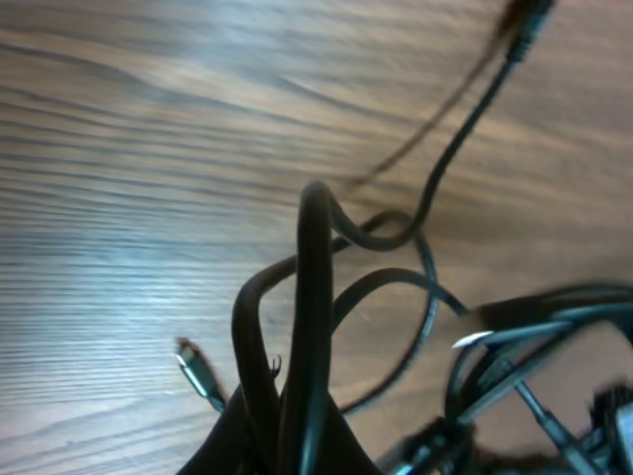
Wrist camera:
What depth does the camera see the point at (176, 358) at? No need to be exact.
21 cm from the camera.
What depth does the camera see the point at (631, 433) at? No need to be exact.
18 cm from the camera.
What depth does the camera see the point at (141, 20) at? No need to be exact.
14 cm from the camera.
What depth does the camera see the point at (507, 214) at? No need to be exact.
24 cm from the camera.
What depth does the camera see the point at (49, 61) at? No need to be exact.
14 cm from the camera.
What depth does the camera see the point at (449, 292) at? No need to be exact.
25 cm from the camera.
